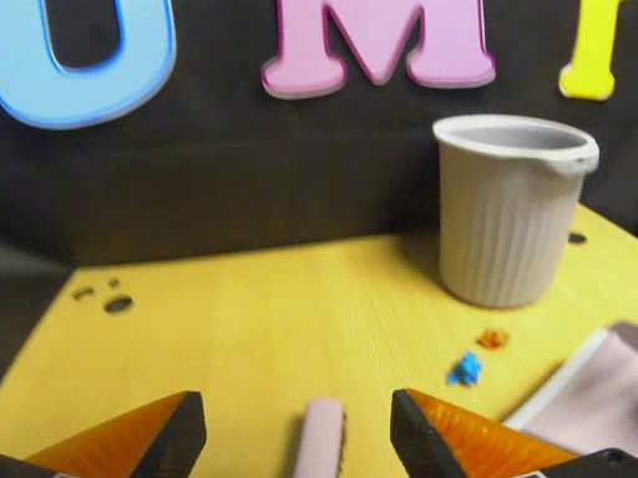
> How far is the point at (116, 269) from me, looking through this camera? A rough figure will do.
26 in, roughly.
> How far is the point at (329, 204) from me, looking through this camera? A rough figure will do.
23 in, roughly.
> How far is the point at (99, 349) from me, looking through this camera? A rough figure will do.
19 in, roughly.
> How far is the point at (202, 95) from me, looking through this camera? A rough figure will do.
17 in, roughly.
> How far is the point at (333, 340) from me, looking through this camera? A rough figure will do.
19 in, roughly.
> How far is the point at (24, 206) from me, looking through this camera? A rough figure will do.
19 in, roughly.
